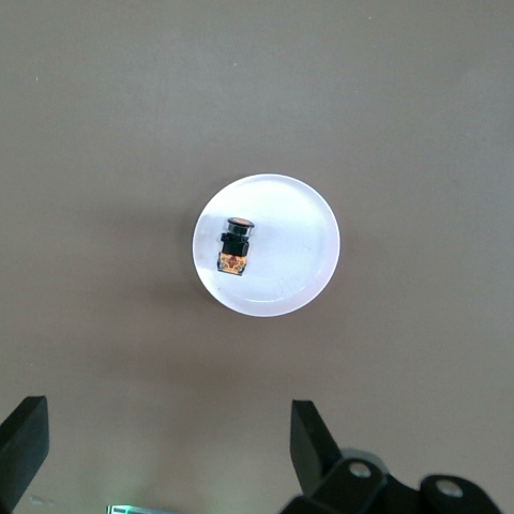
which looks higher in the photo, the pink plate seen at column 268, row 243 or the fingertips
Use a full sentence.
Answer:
In the photo, the pink plate seen at column 268, row 243 appears higher than the fingertips.
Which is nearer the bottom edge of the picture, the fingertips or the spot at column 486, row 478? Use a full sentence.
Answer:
The spot at column 486, row 478 is nearer the bottom of the picture than the fingertips.
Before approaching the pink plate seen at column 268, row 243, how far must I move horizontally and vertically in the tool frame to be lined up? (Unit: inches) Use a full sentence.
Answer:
The sideways and vertical offset from the gripper's axis to the pink plate seen at column 268, row 243 is 4.0 in to the right and 1.4 in up.
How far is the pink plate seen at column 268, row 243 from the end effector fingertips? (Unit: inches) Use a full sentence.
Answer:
The distance from the fingertips to the pink plate seen at column 268, row 243 is 15.5 in.
